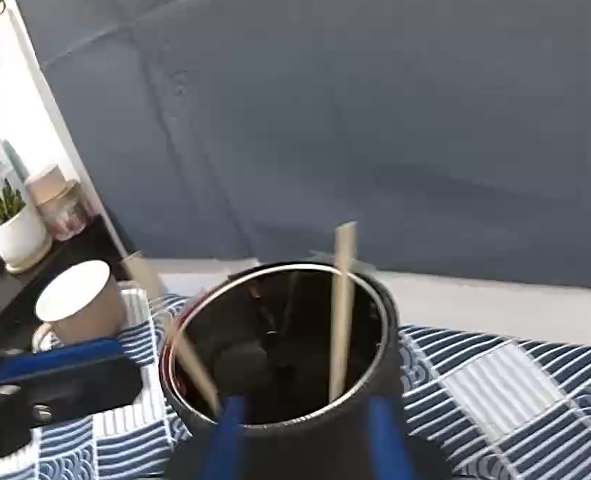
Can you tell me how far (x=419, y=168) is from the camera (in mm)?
361

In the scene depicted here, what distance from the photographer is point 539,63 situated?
0.264 metres

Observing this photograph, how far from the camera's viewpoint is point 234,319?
226 mm

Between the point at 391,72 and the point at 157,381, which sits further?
the point at 157,381

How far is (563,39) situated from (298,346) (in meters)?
0.276

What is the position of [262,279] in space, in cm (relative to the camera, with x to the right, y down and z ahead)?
(-1.7, 2.0, 22.6)

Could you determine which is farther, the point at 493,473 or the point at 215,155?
the point at 215,155

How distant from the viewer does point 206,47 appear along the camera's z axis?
37.4 cm

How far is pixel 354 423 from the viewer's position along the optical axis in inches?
6.04

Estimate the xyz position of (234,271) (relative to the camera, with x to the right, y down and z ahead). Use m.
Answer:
(-0.077, 0.038, 0.545)

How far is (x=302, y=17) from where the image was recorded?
32.1cm

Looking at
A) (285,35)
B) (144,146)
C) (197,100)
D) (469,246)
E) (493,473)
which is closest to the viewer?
(493,473)

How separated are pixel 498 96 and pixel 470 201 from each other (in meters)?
0.098

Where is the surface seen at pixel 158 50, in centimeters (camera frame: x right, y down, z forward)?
(-13.5, -19.2, 39.5)

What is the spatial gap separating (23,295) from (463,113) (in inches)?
21.19

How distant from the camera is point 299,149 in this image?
1.317 ft

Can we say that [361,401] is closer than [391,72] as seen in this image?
Yes

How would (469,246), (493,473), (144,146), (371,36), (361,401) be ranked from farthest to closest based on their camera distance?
(144,146) → (469,246) → (371,36) → (493,473) → (361,401)

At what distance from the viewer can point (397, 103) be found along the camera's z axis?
334 mm

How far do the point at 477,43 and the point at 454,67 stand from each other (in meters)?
0.027

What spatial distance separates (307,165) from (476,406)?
0.840 feet

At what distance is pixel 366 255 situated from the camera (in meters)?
0.442

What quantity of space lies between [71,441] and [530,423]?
1.326 ft
